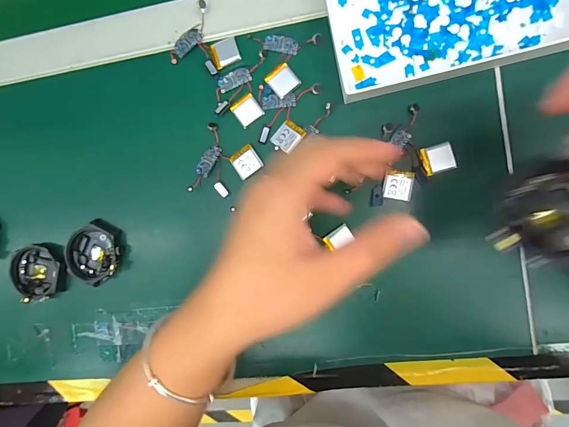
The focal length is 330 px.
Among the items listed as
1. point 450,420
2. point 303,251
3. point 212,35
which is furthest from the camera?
point 212,35

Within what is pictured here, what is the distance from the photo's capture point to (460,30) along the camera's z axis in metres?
0.250

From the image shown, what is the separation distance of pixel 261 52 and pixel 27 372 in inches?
14.14

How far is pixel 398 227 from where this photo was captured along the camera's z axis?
0.522 ft

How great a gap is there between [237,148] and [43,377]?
27.9 centimetres

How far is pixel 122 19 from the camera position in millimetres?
289

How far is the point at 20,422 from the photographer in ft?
1.701

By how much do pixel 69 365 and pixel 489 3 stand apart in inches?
18.19

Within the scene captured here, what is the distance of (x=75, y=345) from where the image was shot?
0.296 metres

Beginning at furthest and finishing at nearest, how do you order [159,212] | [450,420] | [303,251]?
[159,212]
[450,420]
[303,251]

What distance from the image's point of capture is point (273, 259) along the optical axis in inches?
6.49

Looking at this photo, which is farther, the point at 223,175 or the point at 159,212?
the point at 159,212

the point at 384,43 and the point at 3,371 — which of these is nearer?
the point at 384,43

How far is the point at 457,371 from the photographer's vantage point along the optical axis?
25.2 cm

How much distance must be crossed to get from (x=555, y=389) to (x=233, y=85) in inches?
49.54

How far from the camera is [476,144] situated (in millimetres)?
251

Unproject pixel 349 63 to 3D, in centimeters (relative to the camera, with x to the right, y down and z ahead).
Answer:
(5.1, -12.0, 26.3)

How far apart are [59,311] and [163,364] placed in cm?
17.2

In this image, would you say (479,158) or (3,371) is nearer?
(479,158)

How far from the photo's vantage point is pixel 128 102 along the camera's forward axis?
0.359 metres

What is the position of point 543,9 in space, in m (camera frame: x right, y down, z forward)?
(0.189, -0.149, 0.243)

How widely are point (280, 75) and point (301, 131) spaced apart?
49mm

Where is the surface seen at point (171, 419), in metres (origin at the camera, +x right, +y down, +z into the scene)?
(-0.080, 0.145, 0.230)
